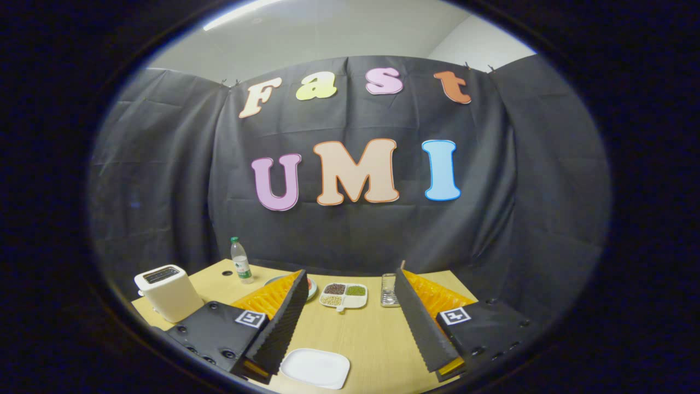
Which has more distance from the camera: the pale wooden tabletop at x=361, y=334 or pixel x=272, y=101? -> Pixel x=272, y=101
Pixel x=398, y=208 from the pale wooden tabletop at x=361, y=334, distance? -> 556 mm
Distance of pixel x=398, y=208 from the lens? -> 728 mm
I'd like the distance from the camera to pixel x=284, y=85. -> 731 mm
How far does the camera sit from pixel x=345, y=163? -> 732 mm
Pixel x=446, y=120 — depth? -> 643 mm
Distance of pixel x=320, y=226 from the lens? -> 792 mm
